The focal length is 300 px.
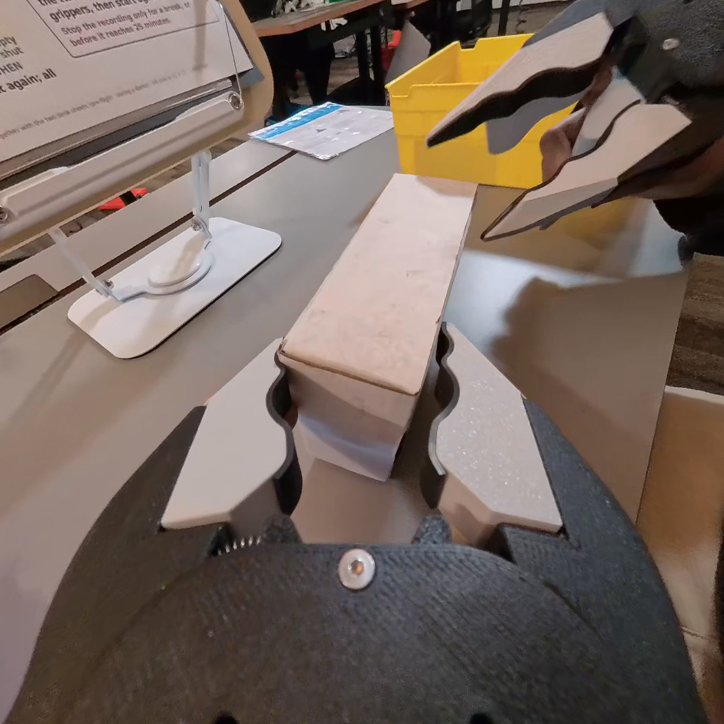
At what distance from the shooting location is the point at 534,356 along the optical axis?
0.228 m

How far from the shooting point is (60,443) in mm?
245

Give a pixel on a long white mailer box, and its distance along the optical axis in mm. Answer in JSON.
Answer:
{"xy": [376, 290], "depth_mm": 127}

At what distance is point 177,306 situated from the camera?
32.8 cm

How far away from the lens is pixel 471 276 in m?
0.291

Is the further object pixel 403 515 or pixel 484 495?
pixel 403 515

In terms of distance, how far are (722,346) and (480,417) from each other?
145.1 cm

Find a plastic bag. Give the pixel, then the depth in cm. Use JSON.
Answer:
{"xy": [325, 129], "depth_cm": 61.6}

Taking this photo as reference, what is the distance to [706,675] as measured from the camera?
0.172 meters

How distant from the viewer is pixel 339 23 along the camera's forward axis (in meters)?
2.114

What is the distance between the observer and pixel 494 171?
14.57 inches

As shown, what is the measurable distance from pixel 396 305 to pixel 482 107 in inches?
5.56

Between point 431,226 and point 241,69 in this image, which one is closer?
point 431,226

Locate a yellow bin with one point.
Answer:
(442, 109)

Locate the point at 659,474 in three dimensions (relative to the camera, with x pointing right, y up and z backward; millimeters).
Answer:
(229, -87, -234)

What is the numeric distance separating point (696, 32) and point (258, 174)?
546mm

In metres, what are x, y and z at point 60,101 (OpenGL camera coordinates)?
(-0.193, 0.166, -0.194)

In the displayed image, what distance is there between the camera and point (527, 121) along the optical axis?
19.9cm

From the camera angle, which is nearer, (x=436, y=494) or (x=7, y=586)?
(x=436, y=494)

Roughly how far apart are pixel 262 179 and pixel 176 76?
0.968 ft

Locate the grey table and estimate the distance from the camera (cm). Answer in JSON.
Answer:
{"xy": [117, 411], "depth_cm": 25.6}
